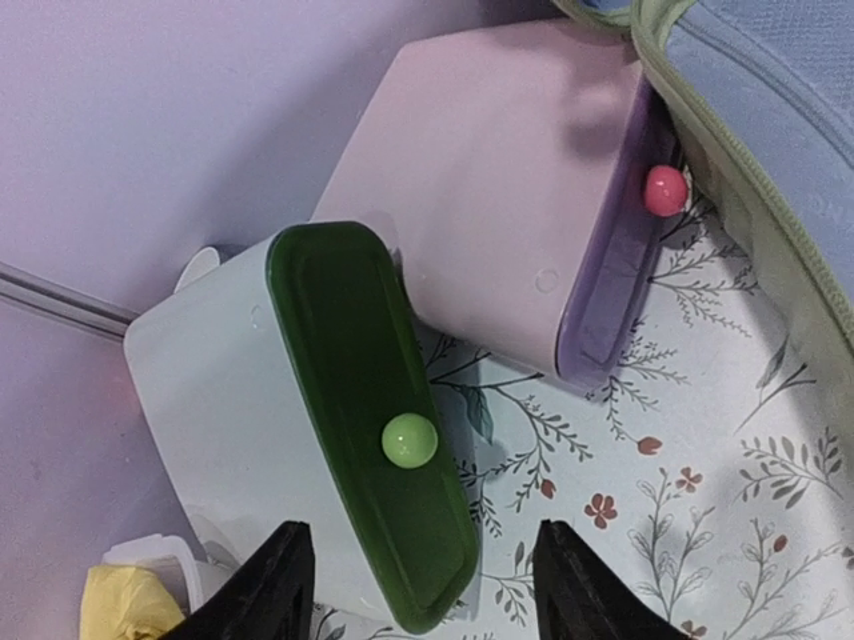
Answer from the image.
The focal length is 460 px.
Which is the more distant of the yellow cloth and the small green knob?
yellow cloth
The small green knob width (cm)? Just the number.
2.3
